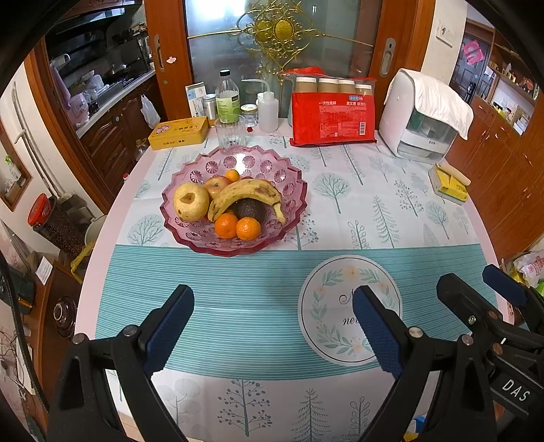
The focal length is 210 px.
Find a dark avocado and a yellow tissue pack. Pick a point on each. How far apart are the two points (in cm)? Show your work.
Dark avocado: at (250, 207), depth ≈ 36.4 cm
Yellow tissue pack: at (446, 186), depth ≈ 45.0 cm
Gap in the image plane ≈ 56.8 cm
Depth gap = 45.0 - 36.4 = 8.6 cm
Distance = sqrt(gap in the image plane^2 + depth gap^2) = sqrt(56.8^2 + 8.6^2) = 57.4 cm
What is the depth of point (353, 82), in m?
0.464
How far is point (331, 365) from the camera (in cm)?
27.4
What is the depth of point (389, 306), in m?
0.324
